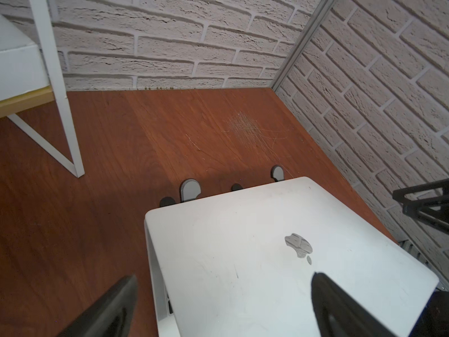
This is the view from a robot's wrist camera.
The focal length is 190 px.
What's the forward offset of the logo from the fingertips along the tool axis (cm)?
10.7 centimeters
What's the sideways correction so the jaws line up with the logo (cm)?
Right 8.5 centimeters
